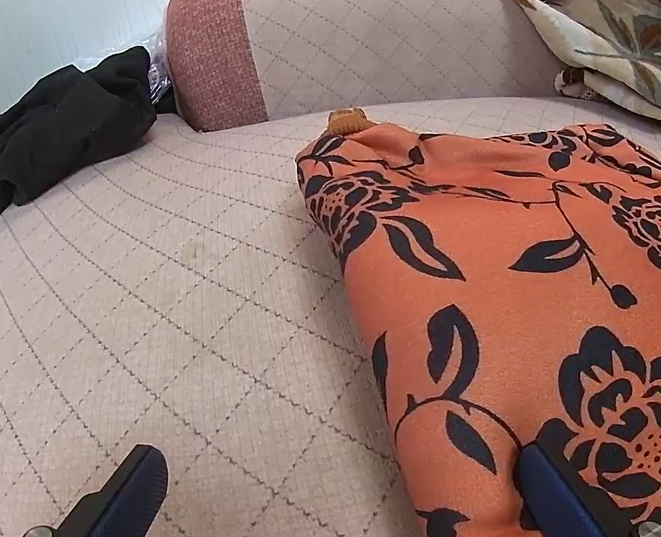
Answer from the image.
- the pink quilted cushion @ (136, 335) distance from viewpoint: 18.0 centimeters
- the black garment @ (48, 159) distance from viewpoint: 30.0 centimeters
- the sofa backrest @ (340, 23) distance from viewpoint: 38.3 centimeters
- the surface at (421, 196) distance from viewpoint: 17.1 centimeters
